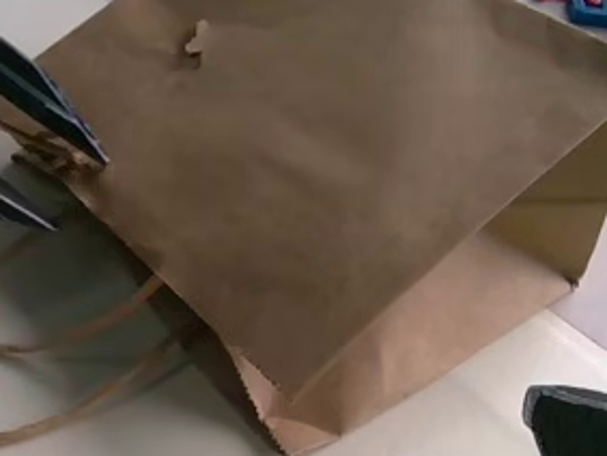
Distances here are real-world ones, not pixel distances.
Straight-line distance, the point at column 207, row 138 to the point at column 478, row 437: 150 mm.
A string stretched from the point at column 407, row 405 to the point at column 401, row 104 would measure 106 mm.
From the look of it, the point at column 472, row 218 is 286 mm from the camera.
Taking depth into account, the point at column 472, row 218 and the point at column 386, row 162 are 37 mm apart.
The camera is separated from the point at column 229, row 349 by 288 mm.
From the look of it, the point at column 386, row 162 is 304 mm from the camera.
